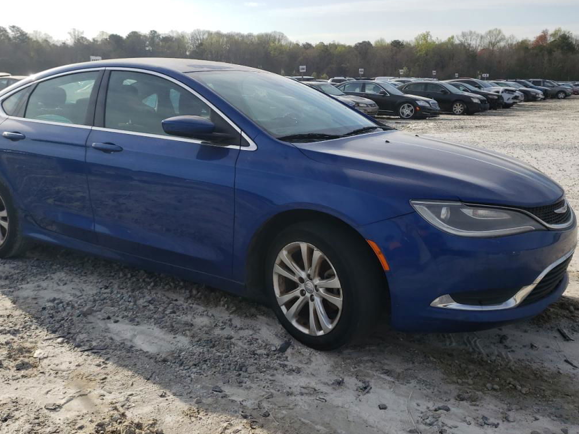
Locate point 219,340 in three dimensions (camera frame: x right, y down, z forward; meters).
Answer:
(-0.44, 0.76, 3.71)

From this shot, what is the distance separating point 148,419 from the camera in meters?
2.86

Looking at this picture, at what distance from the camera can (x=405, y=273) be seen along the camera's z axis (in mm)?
3159

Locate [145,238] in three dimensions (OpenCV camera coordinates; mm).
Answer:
(-994, 146, 4082)

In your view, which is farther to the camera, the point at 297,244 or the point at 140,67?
the point at 140,67

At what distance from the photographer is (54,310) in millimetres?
4118

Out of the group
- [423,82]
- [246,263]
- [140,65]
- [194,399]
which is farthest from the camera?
[423,82]

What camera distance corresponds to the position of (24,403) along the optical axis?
2969 mm

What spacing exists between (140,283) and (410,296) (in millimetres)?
2299

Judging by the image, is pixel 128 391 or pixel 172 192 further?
pixel 172 192

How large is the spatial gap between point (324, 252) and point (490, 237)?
34.4 inches

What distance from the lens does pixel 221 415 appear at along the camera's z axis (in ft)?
9.54

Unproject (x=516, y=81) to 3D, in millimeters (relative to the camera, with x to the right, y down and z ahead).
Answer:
(20137, -12057, 53611)

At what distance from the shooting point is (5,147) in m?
4.85

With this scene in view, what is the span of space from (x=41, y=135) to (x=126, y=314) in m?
1.68

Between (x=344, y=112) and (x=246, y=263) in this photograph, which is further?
(x=344, y=112)

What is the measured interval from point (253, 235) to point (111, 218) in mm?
1240

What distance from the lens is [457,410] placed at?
3.00 m

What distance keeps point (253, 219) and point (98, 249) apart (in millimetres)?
1504

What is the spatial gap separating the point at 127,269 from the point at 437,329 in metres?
2.73

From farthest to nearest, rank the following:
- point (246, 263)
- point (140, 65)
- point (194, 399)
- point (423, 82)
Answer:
point (423, 82)
point (140, 65)
point (246, 263)
point (194, 399)

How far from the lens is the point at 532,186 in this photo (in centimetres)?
350

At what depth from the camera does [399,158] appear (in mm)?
3500
